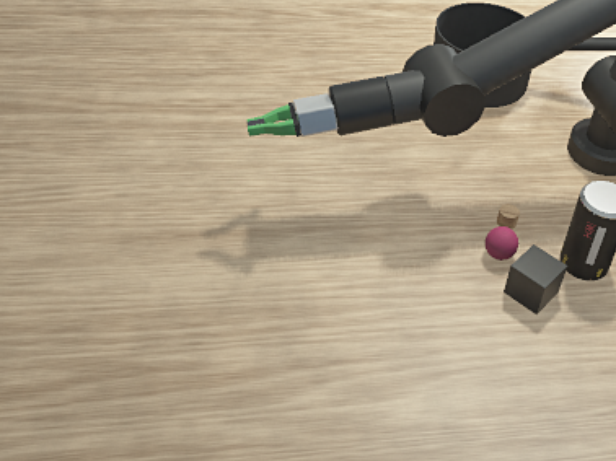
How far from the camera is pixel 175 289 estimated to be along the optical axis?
988 millimetres

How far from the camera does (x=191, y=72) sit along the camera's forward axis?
1294mm

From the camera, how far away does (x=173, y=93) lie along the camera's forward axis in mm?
1254

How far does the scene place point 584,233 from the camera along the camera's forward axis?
37.17 inches

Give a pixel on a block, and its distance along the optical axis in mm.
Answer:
(535,279), 932 mm

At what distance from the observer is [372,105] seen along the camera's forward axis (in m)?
0.96

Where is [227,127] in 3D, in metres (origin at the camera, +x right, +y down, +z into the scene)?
(-0.117, -0.151, 1.200)

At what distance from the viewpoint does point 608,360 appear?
911 millimetres

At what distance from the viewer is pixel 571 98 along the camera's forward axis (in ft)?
4.17

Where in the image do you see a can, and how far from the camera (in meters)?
(595,230), 0.929 meters

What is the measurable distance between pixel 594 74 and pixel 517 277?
1.151 feet

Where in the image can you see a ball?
(501,243)

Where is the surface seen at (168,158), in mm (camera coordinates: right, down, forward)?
(-190, -100, 1150)

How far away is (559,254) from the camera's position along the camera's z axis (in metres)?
1.03
